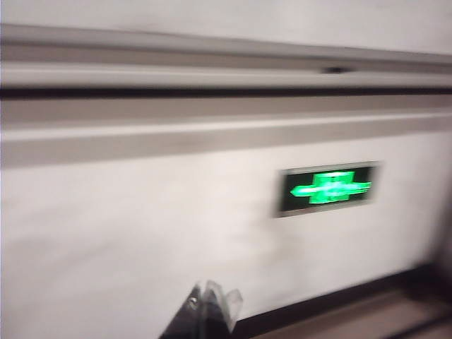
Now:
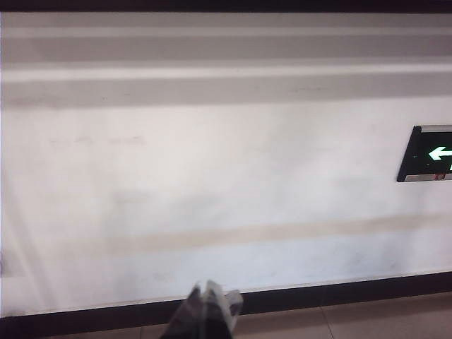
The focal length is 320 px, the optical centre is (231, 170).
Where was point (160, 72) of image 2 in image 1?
[28, 132]
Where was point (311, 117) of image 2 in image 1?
[191, 168]
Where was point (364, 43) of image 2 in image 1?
[230, 104]
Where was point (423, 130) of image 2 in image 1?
[287, 173]
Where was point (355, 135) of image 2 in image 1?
[233, 181]
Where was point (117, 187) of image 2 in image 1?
out of view
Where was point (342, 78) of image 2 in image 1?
[215, 133]
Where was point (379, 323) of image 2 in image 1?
out of view
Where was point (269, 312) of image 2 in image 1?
out of view
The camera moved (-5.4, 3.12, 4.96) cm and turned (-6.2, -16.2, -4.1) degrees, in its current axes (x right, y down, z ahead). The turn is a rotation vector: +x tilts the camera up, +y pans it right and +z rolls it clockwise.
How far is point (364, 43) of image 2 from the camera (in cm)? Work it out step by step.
Same point in image 1: (230, 104)
Lens distortion: small
With the camera's turn undone = (230, 104) rotated by (6.2, 16.2, 4.1) degrees = (331, 67)
Disparity in x = 331 - 364 = -33 px
Pixels from centre = 331 - 231 = 100 px
Depth = (focal length * move right - pixels from centre * move ahead) / disparity = (320 * (-5.4) - 100 * 4.96) / (-33) = (-1728 - 496) / (-33) = -2224 / (-33) = 67.4 cm
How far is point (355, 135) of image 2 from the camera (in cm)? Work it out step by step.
Same point in image 1: (233, 181)
Lens distortion: small
With the camera's turn undone = (233, 181) rotated by (6.2, 16.2, 4.1) degrees = (327, 149)
Disparity in x = 327 - 355 = -28 px
Pixels from centre = 327 - 231 = 96 px
Depth = (focal length * move right - pixels from centre * move ahead) / disparity = (320 * (-5.4) - 96 * 4.96) / (-28) = (-1728 - 476.16) / (-28) = -2204.16 / (-28) = 78.7 cm
